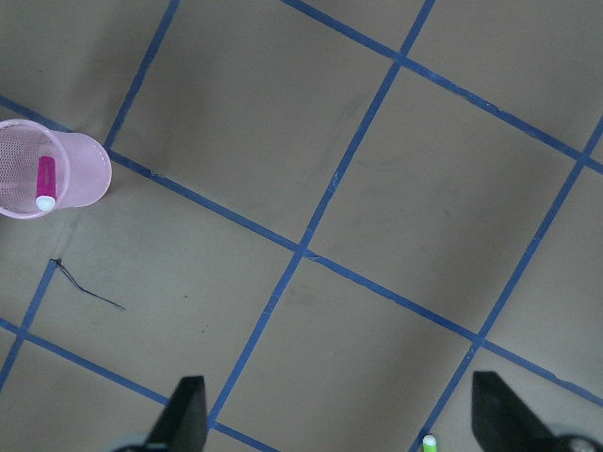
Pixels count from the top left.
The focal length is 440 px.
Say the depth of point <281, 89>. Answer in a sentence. The picture puts point <281, 89> at a depth of 48.5 centimeters.
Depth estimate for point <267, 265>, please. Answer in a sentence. Measured from the camera, point <267, 265> is 50.9 centimeters away.
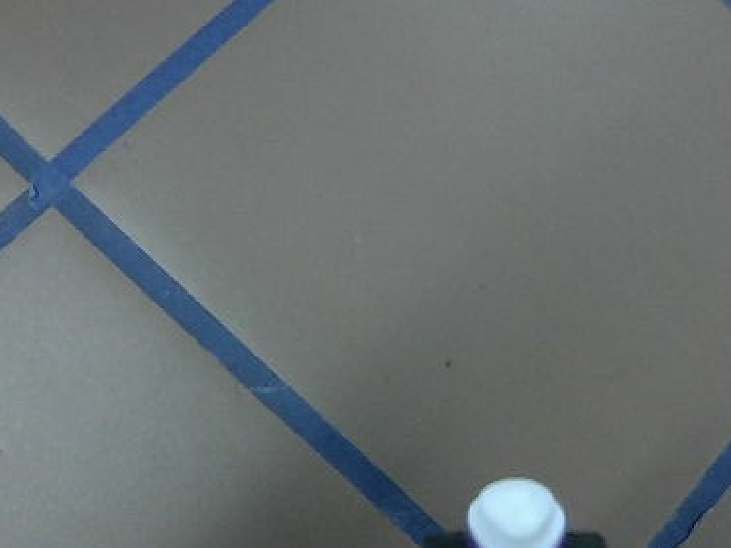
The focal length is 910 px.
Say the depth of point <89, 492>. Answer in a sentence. The picture puts point <89, 492> at a depth of 30.8 centimeters.
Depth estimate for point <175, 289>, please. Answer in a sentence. Measured from the camera, point <175, 289> is 32.3 centimeters away.
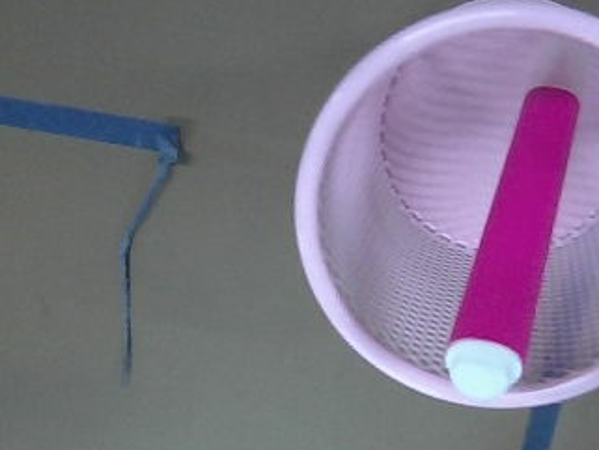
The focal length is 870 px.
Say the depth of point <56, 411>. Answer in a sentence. The picture puts point <56, 411> at a depth of 34.8 centimeters.
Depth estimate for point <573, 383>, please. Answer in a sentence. Measured from the camera, point <573, 383> is 19.4 centimeters away.
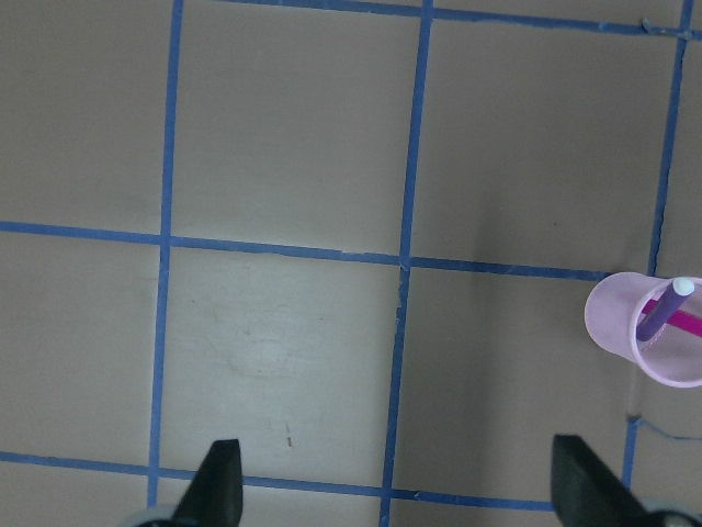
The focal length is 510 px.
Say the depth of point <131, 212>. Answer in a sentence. The picture puts point <131, 212> at a depth of 51.1 centimeters.
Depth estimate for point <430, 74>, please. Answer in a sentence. Measured from the camera, point <430, 74> is 49.4 centimeters away.
